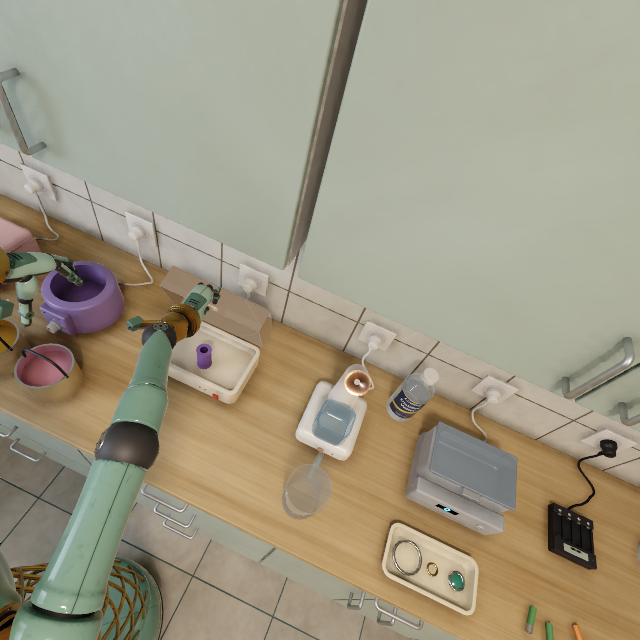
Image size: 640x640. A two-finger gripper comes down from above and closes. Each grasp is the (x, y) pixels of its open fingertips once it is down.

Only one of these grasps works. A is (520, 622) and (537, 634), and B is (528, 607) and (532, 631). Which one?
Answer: A

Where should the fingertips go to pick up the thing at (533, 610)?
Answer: [[521, 612], [539, 625]]

